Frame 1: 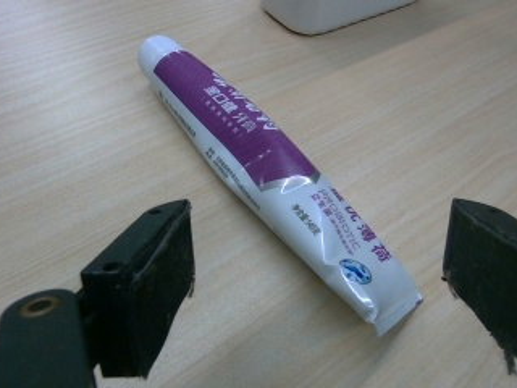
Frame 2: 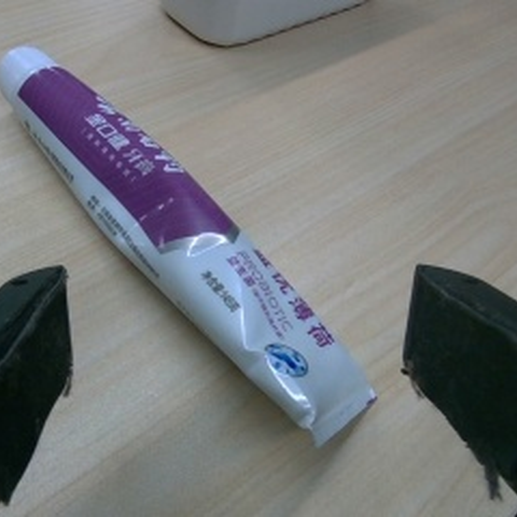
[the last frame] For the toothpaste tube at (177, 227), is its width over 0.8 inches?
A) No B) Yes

B)

